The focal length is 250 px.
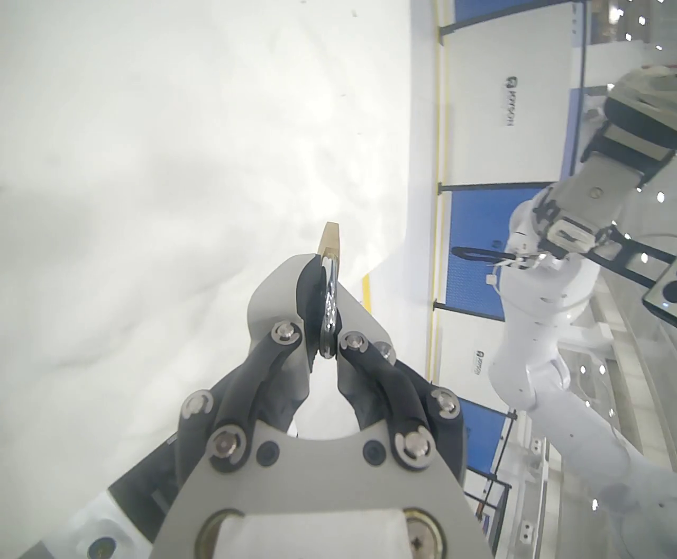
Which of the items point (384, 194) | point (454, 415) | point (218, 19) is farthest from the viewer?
point (384, 194)

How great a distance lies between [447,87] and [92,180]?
320.3 centimetres

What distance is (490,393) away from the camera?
3.421m

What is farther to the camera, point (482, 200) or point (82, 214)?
point (482, 200)

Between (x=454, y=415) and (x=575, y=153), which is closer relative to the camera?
(x=454, y=415)

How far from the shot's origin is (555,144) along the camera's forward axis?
81.61 inches

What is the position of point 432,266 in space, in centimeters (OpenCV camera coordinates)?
(129.2, -16.3, 314.6)

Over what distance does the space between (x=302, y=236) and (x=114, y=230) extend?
0.598 ft

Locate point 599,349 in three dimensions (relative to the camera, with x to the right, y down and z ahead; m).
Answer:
(4.654, 1.216, 4.009)

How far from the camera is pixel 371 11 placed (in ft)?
1.069

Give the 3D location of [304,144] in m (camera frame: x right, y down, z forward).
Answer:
(-0.027, -0.149, 0.277)

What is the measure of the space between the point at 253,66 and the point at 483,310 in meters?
3.492

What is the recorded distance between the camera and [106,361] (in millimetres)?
165

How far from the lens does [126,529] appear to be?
44.8cm

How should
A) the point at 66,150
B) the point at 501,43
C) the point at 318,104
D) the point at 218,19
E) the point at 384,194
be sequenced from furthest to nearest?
1. the point at 501,43
2. the point at 384,194
3. the point at 318,104
4. the point at 218,19
5. the point at 66,150

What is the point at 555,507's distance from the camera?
129.44 inches

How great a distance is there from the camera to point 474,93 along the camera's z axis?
228.0 centimetres

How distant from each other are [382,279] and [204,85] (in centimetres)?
190.6

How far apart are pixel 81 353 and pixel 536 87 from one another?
3.129 m

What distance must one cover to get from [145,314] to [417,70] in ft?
8.933

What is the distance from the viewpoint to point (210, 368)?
235 millimetres

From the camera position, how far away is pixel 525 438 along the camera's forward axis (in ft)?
12.083
